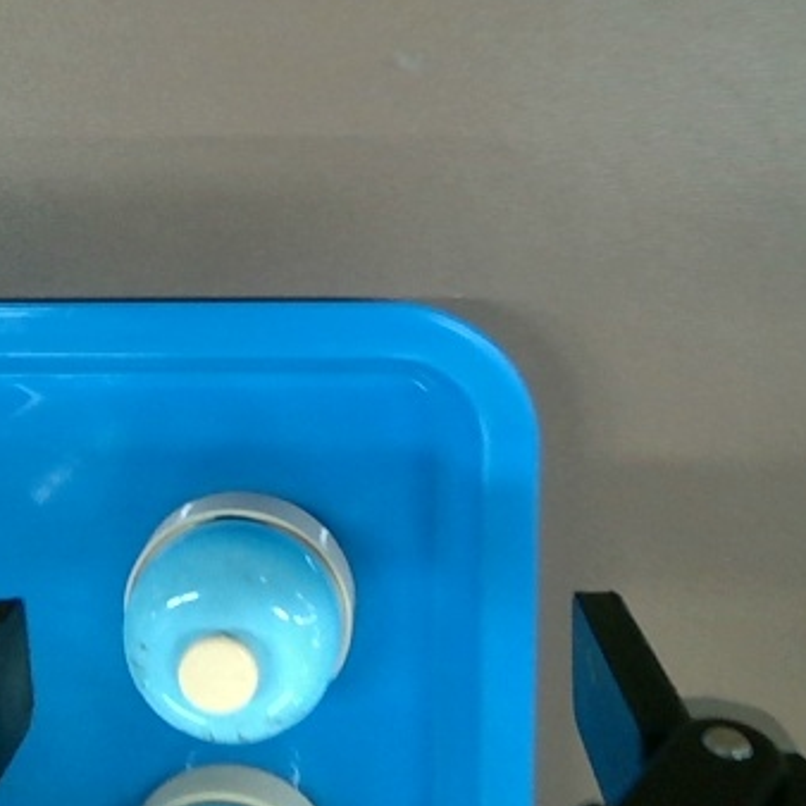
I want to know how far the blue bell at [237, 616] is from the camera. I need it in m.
0.228 metres
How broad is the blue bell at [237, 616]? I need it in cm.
6.1 centimetres
